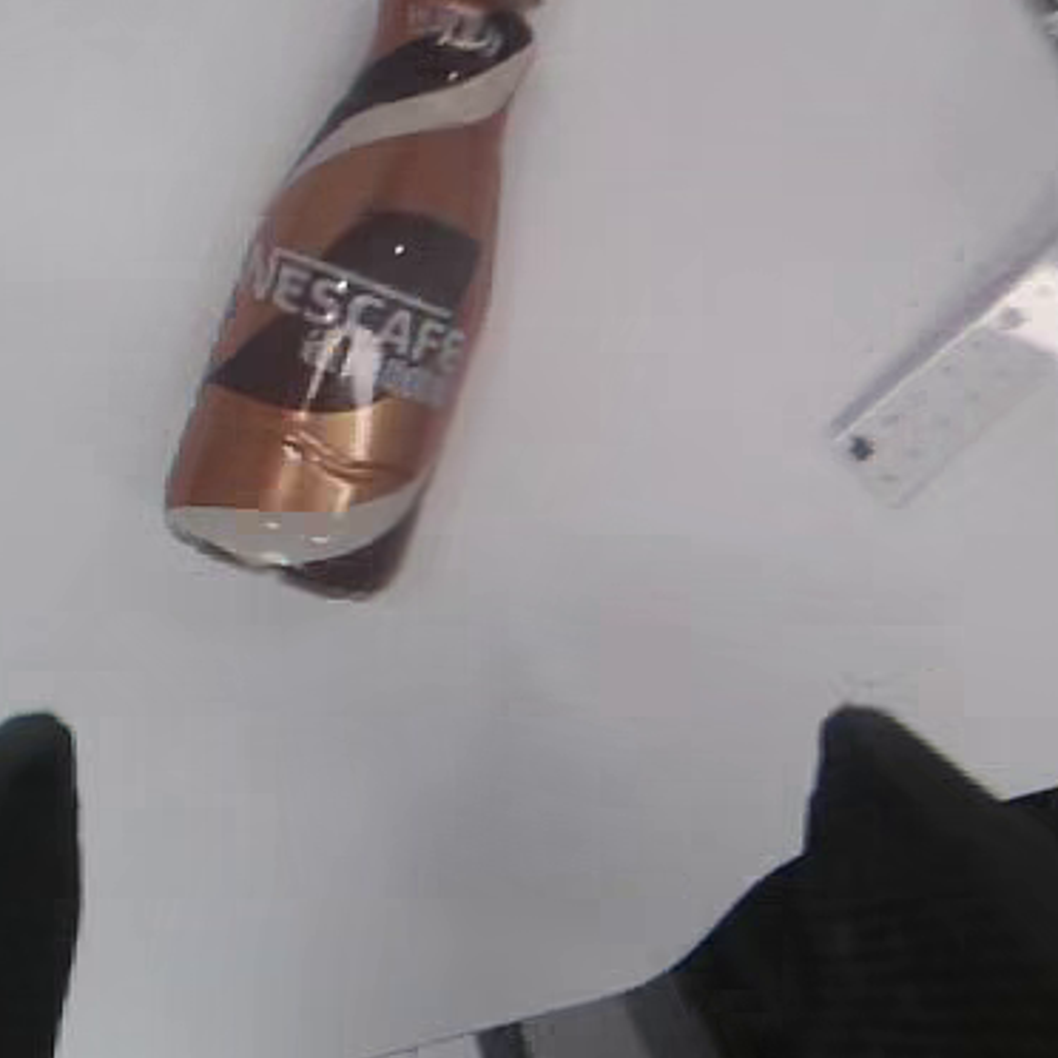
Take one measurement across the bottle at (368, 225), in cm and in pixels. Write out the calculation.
Real size: about 4.9 cm
Edges: (281, 194), (490, 269)
Size in the image = sqrt((490 - 281)^2 + (269 - 194)^2) = 222 px
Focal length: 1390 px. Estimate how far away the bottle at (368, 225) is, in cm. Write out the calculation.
Distance = focal length * real size / size in the image = 1390 * 4.9 / 222 = 30.7 cm
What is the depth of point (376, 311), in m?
0.30
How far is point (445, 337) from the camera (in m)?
0.31
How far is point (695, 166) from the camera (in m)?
0.35
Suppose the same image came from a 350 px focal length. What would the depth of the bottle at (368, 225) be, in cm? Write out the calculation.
Distance = focal length * real size / size in the image = 350 * 4.9 / 222 = 7.7 cm
